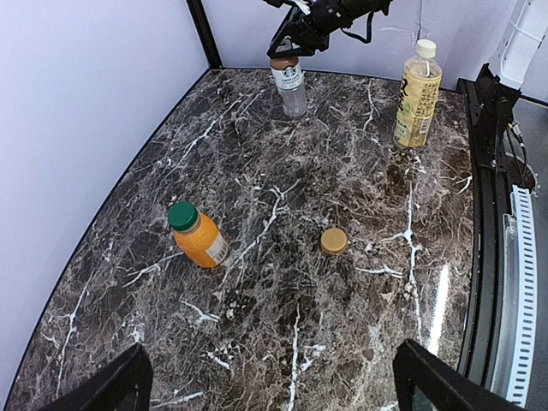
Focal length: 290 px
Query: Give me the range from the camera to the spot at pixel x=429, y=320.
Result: 0.337 m
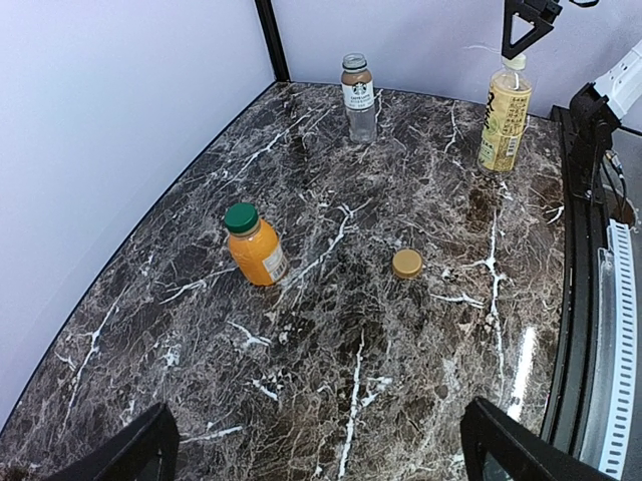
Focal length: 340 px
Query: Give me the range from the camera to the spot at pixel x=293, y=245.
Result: 0.503 m
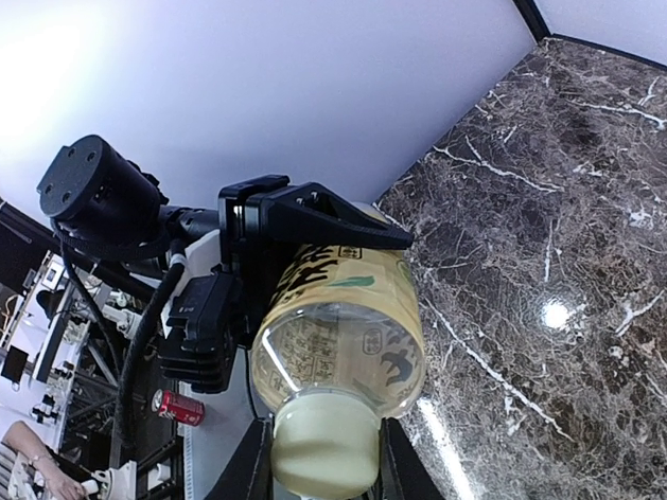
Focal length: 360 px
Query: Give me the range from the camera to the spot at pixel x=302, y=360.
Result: 0.114 m
